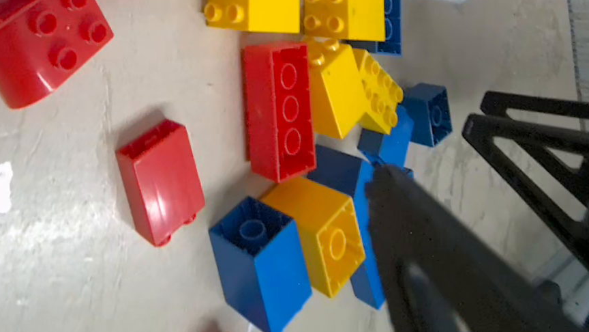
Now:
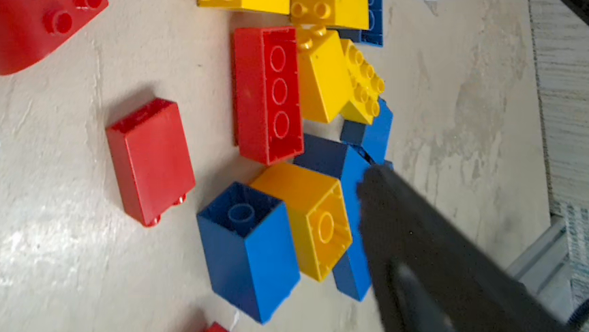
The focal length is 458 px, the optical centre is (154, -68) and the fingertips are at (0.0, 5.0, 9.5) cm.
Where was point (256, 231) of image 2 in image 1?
[266, 248]
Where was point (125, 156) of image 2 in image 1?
[134, 179]
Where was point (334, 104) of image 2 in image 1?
[348, 119]
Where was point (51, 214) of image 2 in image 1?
[64, 237]
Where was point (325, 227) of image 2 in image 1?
[337, 243]
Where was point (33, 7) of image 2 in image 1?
[39, 45]
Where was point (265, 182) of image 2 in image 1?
[276, 198]
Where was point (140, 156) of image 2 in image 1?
[149, 178]
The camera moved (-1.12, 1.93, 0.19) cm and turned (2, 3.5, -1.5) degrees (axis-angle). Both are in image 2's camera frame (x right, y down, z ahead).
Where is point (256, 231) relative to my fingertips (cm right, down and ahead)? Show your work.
Match in image 1: (266, 248)
Lens distortion: small
Without the rotation = (266, 248) rotated by (-2, -3.5, 1.5) degrees = (231, 271)
Shift in y = 271 - 231 = 40 px
Pixels from centre = 271 - (-68) = 339 px
Depth = (focal length * move down - pixels from centre * move ahead) / shift = (458 * 1.93 - 339 * 0.19) / 40 = (883.94 - 64.41) / 40 = 819.53 / 40 = 20.5 cm
Right of the camera ≈ 4.6 cm
Down from the camera ≈ 12.5 cm
From the fingertips = (right, down, depth) - fingertips = (4.6, 12.5, 20.5) - (0.0, 5.0, 9.5) = (4.6, 7.5, 11.0) cm
Is that point where the fingertips would close? no
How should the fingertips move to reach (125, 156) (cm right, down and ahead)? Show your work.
Match in image 1: (134, 179)
Lens distortion: small
Without the rotation = (134, 179) rotated by (-2, -3.5, 1.5) degrees = (98, 200)
Shift in y = 200 - 156 = 44 px
Pixels from centre = 200 - (-68) = 268 px
Depth = (focal length * move down - pixels from centre * move ahead) / shift = (458 * 1.93 - 268 * 0.19) / 44 = (883.94 - 50.92) / 44 = 833.02 / 44 = 18.9 cm
Right of the camera ≈ -1.2 cm
Down from the camera ≈ 8.7 cm
From the fingertips = (right, down, depth) - fingertips = (-1.2, 8.7, 18.9) - (0.0, 5.0, 9.5) = (-1.2, 3.7, 9.4) cm
Is that point where the fingertips would close? no
